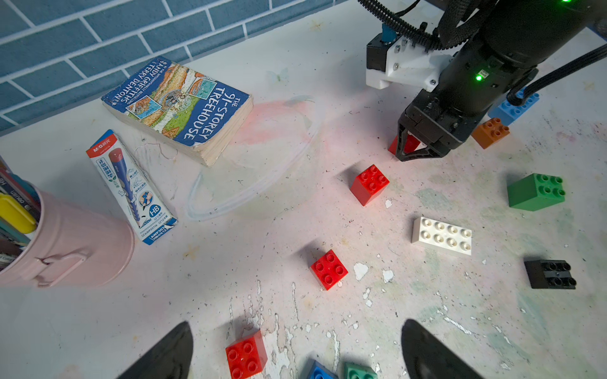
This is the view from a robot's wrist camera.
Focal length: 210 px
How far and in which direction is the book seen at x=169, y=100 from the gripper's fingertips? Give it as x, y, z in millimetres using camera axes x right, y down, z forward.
[-203, -203, 245]

